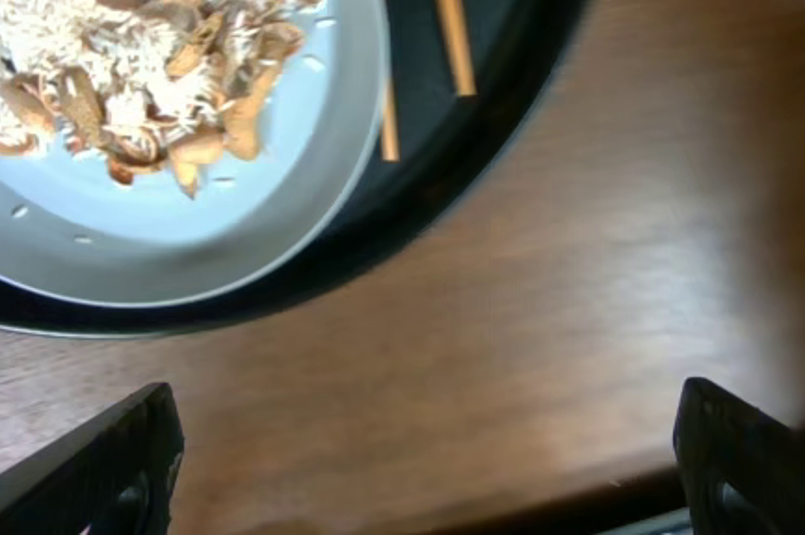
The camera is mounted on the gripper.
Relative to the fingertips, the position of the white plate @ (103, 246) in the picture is higher.
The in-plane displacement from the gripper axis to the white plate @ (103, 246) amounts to 5.1 inches to the left and 1.8 inches down.
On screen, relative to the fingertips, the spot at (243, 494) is lower.
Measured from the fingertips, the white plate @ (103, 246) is 7.5 inches away.
